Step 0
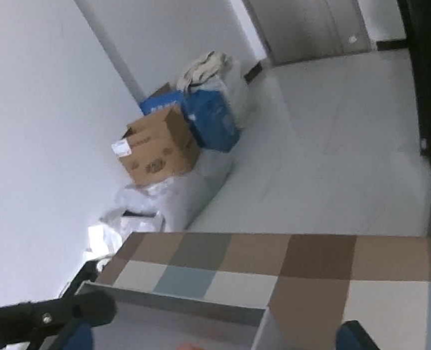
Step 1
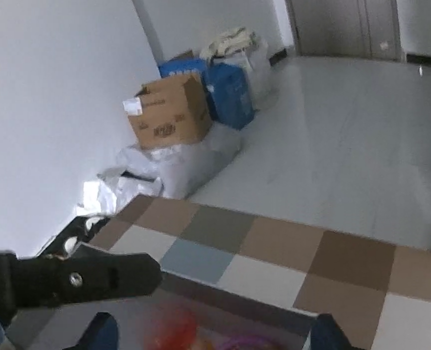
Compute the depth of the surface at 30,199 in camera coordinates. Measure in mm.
916
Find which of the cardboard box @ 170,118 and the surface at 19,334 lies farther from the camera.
cardboard box @ 170,118
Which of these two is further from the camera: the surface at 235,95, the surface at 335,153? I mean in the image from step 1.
surface at 235,95
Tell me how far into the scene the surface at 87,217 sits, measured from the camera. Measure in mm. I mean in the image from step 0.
1120
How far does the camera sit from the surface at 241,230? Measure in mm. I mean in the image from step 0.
977
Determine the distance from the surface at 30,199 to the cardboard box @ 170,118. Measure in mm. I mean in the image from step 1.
572
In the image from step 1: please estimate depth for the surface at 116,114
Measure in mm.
1166
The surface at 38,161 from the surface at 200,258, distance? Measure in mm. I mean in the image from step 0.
926
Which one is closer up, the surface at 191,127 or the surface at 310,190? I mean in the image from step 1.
surface at 310,190
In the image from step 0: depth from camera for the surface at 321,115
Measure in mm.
1419
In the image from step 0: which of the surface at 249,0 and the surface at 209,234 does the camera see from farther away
surface at 249,0
